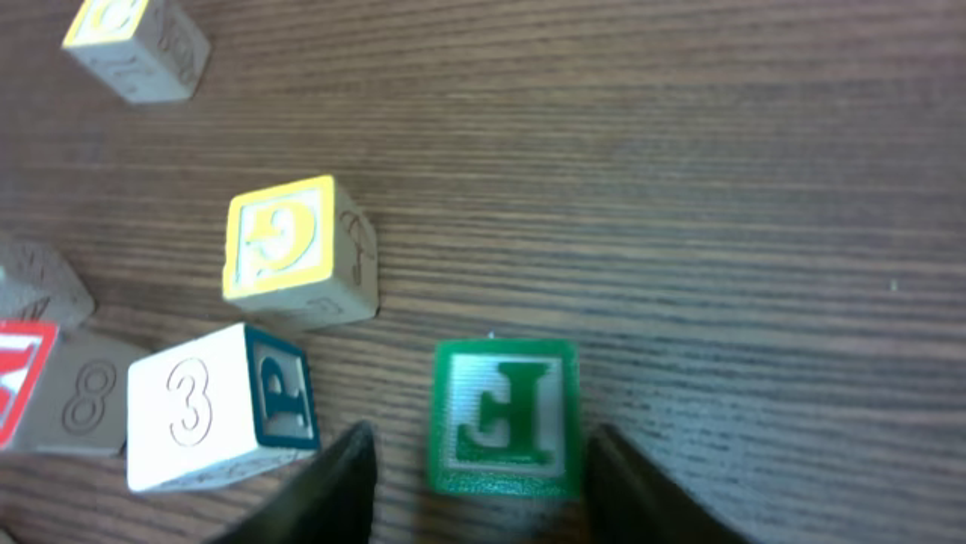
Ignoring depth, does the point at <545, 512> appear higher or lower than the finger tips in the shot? lower
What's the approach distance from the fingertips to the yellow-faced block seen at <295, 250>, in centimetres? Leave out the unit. 3.9
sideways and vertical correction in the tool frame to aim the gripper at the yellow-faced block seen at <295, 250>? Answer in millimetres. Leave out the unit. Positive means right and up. [-45, 26]
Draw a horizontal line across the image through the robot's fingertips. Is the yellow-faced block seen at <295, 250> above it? yes
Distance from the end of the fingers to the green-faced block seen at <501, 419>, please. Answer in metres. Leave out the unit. 0.008
